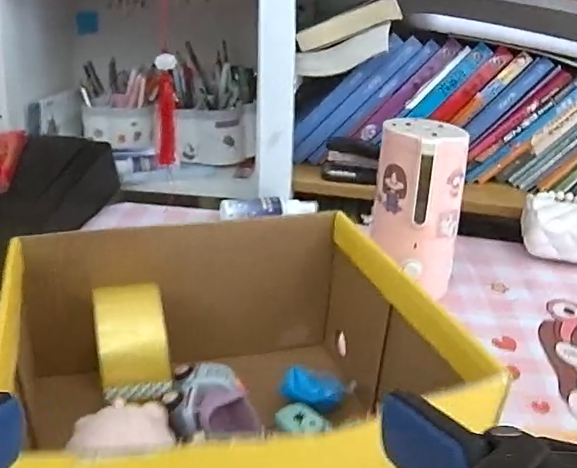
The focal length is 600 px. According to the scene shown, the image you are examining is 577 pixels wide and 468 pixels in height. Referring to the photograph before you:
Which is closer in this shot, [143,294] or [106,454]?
[106,454]

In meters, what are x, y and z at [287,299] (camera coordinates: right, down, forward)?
(-0.001, 0.050, 0.453)

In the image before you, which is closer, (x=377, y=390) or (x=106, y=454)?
(x=106, y=454)

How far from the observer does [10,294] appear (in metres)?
0.305

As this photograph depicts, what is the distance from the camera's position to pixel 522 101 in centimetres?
73.7

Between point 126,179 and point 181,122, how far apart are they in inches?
5.09

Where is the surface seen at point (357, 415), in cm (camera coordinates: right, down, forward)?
(5.0, 12.6, 40.3)

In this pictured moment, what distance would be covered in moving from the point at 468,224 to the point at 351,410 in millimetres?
440

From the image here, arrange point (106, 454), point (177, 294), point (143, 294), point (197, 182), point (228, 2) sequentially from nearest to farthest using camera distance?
1. point (106, 454)
2. point (143, 294)
3. point (177, 294)
4. point (197, 182)
5. point (228, 2)

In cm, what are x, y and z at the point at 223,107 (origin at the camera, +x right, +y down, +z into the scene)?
(-9.6, -19.4, 89.8)

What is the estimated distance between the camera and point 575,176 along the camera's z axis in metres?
0.756

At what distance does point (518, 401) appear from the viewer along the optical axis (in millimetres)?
428

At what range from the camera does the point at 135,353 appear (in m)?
0.342

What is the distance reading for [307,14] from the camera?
76.7 cm

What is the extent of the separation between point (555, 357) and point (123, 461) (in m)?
0.408

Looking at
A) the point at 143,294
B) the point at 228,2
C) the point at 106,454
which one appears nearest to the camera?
the point at 106,454

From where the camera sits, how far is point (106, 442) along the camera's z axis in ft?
0.884

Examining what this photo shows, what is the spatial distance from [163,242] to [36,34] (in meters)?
0.630

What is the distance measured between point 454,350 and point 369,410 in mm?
124

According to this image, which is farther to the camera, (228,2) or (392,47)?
(228,2)

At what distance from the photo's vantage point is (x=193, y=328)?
17.14 inches

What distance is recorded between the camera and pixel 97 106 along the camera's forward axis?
899 mm

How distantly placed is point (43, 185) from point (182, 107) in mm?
292
